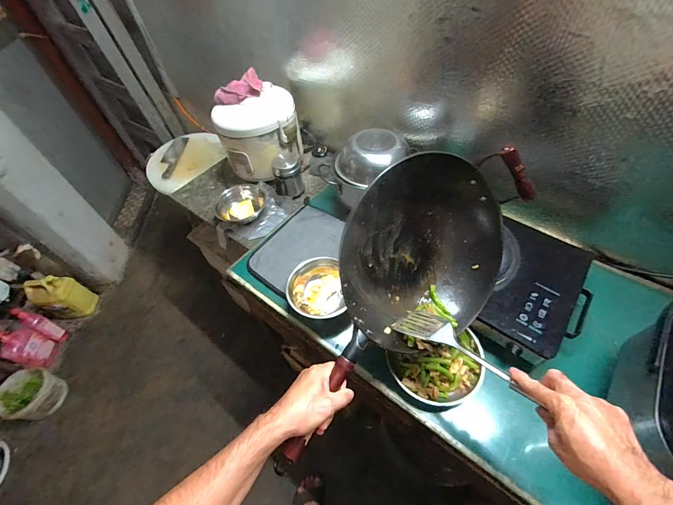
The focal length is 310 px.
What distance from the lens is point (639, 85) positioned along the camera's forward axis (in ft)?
1.83

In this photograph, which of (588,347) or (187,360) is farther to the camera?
(187,360)

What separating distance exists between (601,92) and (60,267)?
2315 millimetres

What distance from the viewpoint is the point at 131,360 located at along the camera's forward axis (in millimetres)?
1610

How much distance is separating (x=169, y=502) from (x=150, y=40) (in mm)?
1850

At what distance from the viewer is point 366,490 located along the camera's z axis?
47.82 inches

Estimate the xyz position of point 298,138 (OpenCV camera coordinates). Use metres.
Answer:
(-0.133, -0.395, 1.065)

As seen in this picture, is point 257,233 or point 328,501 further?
point 328,501

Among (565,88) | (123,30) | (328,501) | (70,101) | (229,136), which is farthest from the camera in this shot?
(70,101)

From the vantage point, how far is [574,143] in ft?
2.26

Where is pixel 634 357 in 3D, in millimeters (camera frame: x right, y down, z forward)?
(519, 182, 547)

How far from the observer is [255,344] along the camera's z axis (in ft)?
5.30

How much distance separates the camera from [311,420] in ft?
1.36

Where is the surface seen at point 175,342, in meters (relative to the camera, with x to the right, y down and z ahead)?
(-0.864, 0.482, 1.653)

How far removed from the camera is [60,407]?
1.46m

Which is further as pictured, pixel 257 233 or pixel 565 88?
pixel 257 233

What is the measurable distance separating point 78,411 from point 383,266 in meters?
1.73

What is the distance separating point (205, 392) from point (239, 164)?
43.89 inches

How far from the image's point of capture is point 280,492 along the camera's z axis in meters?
1.23

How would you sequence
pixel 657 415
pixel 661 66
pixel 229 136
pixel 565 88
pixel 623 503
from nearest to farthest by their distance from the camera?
pixel 623 503 < pixel 657 415 < pixel 661 66 < pixel 565 88 < pixel 229 136

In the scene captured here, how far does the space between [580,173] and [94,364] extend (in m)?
2.14

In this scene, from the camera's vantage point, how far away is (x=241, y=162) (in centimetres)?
101.5

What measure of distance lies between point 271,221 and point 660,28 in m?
0.92
